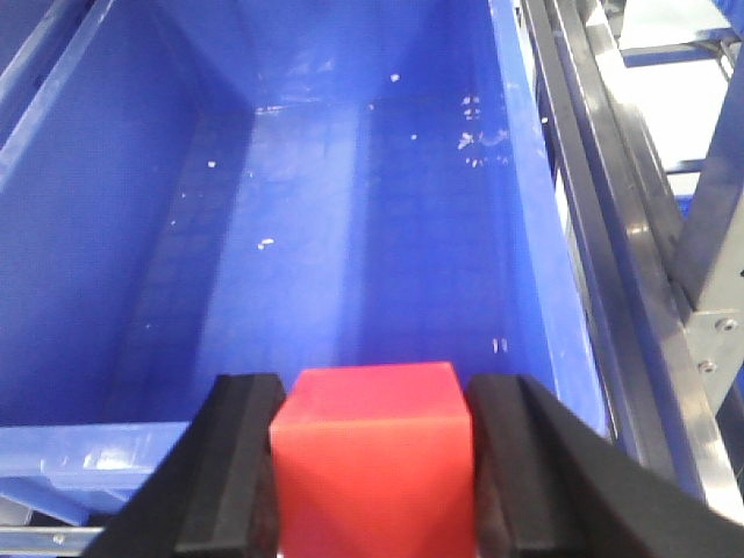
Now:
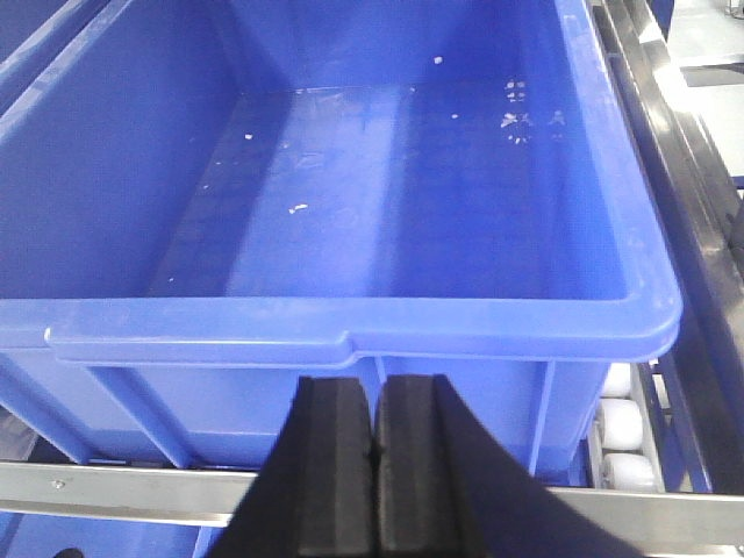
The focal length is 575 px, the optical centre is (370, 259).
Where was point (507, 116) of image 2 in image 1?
[464, 136]
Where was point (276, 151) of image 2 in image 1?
[240, 180]
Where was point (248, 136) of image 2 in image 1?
[211, 164]
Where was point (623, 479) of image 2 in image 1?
hidden
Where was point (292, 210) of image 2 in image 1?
[261, 246]
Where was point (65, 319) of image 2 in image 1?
[58, 447]
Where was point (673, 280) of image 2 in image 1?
[598, 397]
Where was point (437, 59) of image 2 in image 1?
[394, 77]
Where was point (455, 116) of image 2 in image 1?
[414, 137]
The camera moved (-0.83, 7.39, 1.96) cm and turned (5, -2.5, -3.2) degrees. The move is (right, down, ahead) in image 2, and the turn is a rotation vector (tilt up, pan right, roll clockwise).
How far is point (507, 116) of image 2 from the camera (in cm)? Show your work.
Match in image 1: (464, 136)
Lens distortion: small
Corrected for the turn = (464, 136) rotated by (-5, 2.5, 3.2) degrees = (494, 193)
Parallax in y = 193 - 116 = 77 px
Pixels from centre = 193 - 259 = -66 px
Depth = (focal length × move down - pixels from centre × move ahead) / parallax = (575 × 7.39 - (-66) × 1.96) / 77 = (4249.25 - (-129.36)) / 77 = 4378.61 / 77 = 56.9 cm
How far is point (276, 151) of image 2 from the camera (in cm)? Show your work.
Match in image 1: (240, 180)
Lens distortion: small
Corrected for the turn = (240, 180) rotated by (-5, 2.5, 3.2) degrees = (270, 225)
Parallax in y = 225 - 151 = 74 px
Pixels from centre = 225 - 259 = -34 px
Depth = (focal length × move down - pixels from centre × move ahead) / parallax = (575 × 7.39 - (-34) × 1.96) / 74 = (4249.25 - (-66.64)) / 74 = 4315.89 / 74 = 58.3 cm
